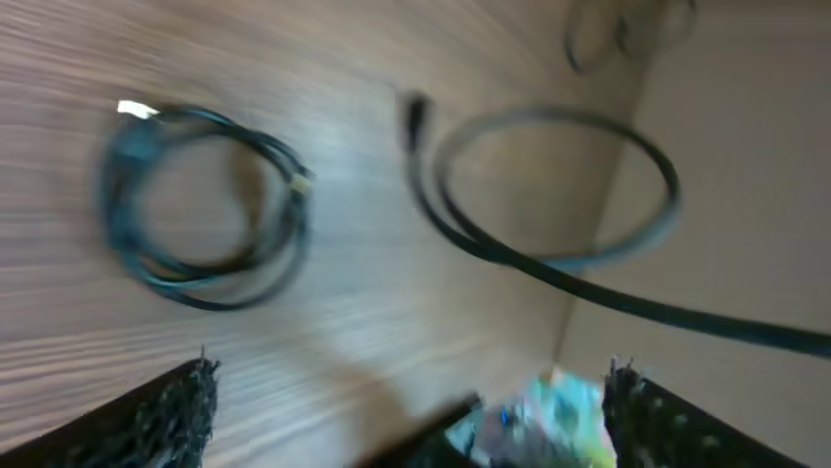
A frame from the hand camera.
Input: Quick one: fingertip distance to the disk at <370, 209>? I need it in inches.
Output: Not found.
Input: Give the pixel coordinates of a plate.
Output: Can't see any plate.
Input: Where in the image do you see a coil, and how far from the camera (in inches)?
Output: <201, 206>, 9.9 inches
